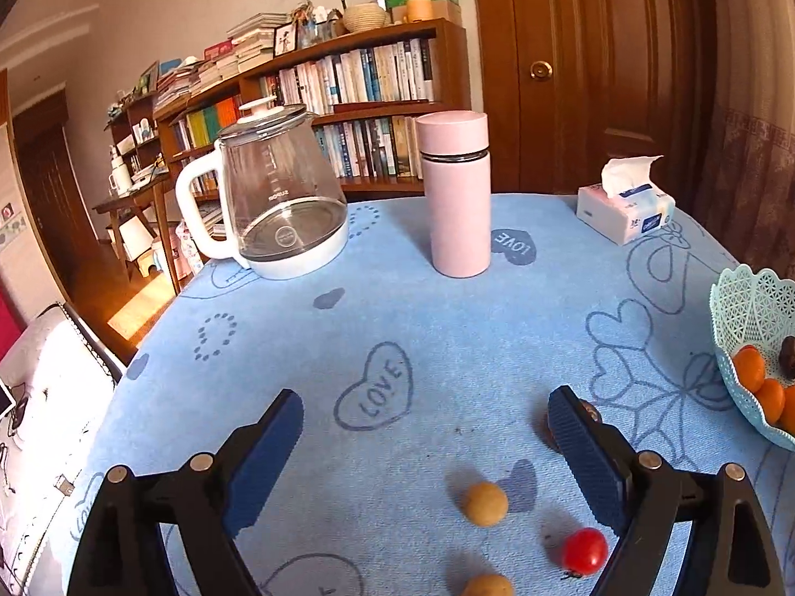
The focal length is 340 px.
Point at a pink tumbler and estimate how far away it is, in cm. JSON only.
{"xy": [454, 140], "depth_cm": 26.0}
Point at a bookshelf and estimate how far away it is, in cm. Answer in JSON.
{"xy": [451, 78], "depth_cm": 82.8}
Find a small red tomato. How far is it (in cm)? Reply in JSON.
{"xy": [585, 551], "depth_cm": 12.5}
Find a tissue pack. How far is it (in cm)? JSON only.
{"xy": [625, 207], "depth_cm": 35.1}
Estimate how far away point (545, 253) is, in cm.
36.8
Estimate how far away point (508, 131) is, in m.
1.048
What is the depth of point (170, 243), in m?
1.552
